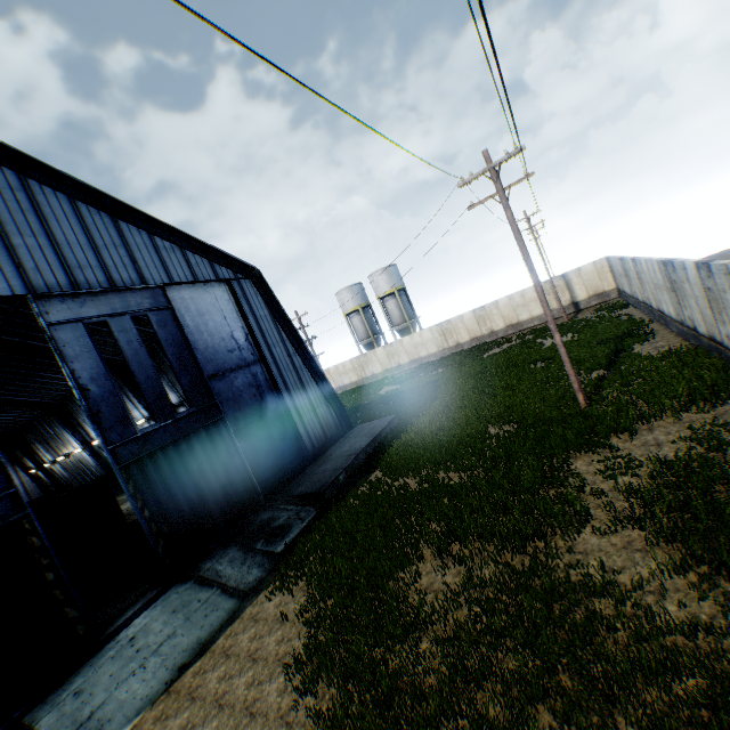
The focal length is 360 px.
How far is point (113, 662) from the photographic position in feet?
31.3

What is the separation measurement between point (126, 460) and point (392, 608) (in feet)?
33.1

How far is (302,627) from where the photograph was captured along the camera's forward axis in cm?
873

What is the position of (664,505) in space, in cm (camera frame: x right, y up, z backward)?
(604, -284, -736)

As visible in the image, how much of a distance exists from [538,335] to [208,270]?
24.5 meters

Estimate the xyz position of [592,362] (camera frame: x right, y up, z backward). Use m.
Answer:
(10.63, 0.13, -17.05)

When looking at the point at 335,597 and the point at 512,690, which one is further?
the point at 335,597

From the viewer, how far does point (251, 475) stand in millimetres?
16219

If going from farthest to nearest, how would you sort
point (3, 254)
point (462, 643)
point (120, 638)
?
point (3, 254) > point (120, 638) > point (462, 643)

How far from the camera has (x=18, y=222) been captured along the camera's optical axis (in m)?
12.1

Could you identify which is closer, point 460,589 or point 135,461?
point 460,589

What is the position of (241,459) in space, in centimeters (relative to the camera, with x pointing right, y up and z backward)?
(-547, -416, -1612)

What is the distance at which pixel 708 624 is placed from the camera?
5.05 m

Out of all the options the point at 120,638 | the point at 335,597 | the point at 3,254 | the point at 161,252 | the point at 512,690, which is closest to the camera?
the point at 512,690

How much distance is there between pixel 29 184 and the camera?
1276cm

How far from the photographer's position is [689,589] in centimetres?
586

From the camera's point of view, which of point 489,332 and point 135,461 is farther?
point 489,332

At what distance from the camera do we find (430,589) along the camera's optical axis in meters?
8.21

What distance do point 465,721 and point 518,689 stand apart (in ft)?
3.01

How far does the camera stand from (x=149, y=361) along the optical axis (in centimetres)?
1412

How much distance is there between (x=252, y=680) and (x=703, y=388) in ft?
47.6

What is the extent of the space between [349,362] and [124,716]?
38323 millimetres

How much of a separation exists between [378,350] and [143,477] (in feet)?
106
